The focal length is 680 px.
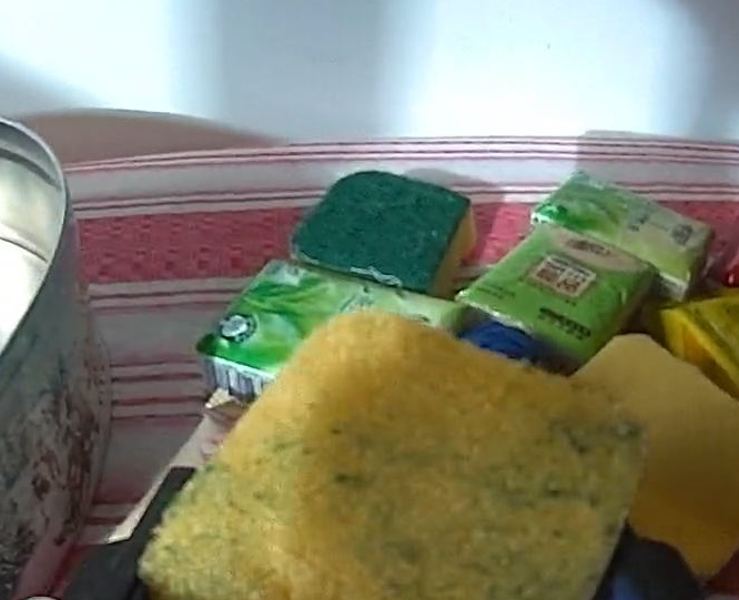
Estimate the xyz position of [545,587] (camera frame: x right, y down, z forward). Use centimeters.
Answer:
(2.3, 3.8, 8.2)

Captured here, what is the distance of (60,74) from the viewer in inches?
12.53

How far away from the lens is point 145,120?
346mm

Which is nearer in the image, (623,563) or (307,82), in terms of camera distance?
(623,563)

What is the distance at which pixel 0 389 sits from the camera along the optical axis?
0.417 feet

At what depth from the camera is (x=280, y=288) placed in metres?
0.216

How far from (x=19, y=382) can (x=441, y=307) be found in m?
0.128

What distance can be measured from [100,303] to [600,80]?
311mm

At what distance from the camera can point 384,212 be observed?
0.825ft

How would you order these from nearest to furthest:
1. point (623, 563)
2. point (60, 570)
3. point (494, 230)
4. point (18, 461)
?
point (623, 563)
point (18, 461)
point (60, 570)
point (494, 230)

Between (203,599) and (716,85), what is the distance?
0.445m

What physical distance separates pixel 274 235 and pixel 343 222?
0.056 metres

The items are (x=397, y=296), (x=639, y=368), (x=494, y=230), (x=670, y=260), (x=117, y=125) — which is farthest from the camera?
(x=117, y=125)

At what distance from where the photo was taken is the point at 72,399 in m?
0.166

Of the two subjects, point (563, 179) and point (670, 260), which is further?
point (563, 179)

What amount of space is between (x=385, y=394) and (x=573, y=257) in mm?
163

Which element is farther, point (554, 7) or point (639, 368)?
point (554, 7)

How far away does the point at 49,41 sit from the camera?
306 mm

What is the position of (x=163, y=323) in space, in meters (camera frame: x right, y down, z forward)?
(-0.076, 0.008, 0.242)

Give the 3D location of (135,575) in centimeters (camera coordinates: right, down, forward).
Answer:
(-3.3, 3.8, 8.6)

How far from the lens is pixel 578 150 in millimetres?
382

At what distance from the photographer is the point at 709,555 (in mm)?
145
